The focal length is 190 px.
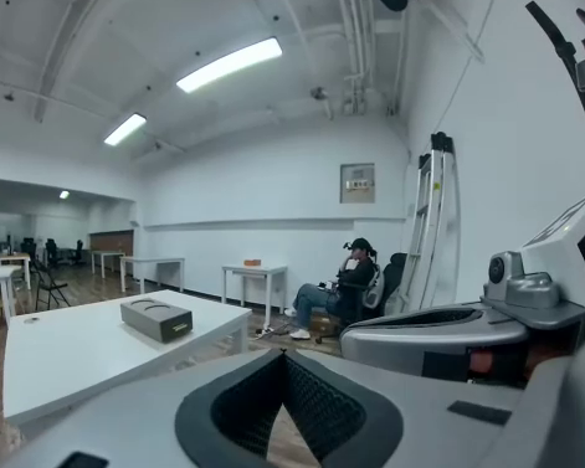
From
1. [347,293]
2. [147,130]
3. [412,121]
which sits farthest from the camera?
[147,130]

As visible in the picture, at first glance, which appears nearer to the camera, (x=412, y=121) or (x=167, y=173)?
(x=412, y=121)

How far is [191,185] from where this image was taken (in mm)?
3416

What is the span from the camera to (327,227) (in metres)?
2.66

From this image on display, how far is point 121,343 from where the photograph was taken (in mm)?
334

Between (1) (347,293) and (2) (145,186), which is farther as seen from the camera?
(2) (145,186)

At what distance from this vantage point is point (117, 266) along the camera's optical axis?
424.4 cm

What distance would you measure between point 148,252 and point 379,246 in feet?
16.18

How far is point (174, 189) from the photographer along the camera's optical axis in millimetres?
3577

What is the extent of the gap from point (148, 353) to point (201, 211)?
3.33m

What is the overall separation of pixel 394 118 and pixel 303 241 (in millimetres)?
2236

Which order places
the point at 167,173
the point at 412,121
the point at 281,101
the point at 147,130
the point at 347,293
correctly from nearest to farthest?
the point at 347,293 → the point at 412,121 → the point at 281,101 → the point at 147,130 → the point at 167,173

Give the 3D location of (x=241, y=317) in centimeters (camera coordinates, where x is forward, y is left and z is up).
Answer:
(67.5, 20.0, -32.5)

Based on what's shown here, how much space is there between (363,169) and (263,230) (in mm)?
1705

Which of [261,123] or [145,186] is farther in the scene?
[145,186]

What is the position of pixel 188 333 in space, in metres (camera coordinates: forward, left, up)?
(0.465, 0.312, -0.292)

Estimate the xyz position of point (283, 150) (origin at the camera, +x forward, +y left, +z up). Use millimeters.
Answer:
(2849, 126, 1299)

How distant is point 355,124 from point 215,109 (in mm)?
2225

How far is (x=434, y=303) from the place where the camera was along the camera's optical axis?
128.9 cm

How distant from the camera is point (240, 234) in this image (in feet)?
10.13

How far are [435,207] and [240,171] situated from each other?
9.205 feet

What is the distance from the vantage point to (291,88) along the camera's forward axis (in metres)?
2.38

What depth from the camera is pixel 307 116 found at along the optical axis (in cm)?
276.9
